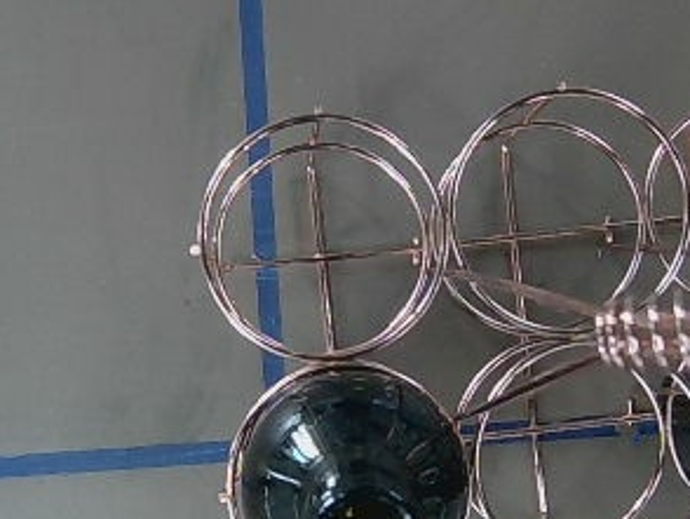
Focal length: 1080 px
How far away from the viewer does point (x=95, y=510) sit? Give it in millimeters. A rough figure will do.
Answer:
About 486 millimeters.
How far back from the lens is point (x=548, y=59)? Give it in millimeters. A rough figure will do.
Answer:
About 497 millimeters.
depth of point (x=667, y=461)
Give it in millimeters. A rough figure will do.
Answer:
About 485 millimeters.
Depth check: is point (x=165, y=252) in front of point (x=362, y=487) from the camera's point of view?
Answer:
No.
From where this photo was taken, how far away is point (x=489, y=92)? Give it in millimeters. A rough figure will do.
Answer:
About 497 millimeters.
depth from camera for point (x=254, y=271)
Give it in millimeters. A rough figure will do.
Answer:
About 492 millimeters.
